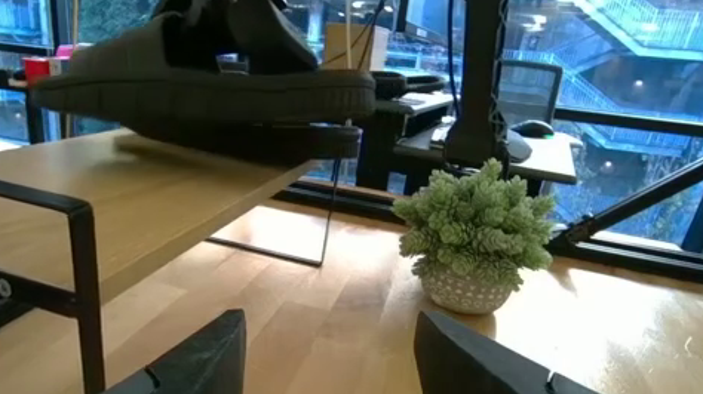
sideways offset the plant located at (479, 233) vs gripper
16 cm to the right
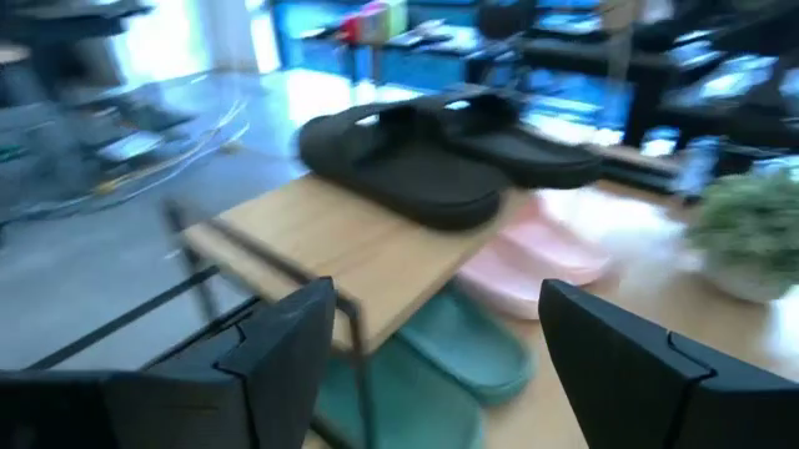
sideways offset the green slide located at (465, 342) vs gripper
5 cm to the right
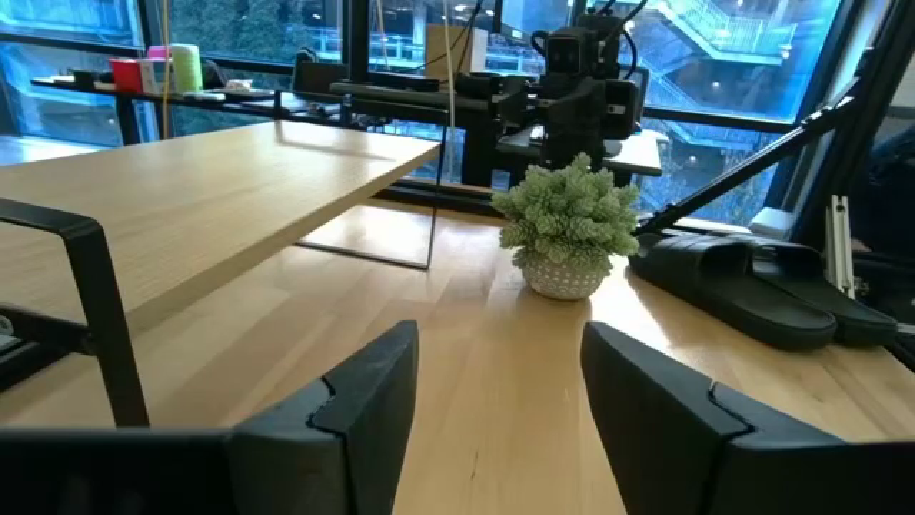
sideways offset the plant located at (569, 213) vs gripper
9 cm to the right
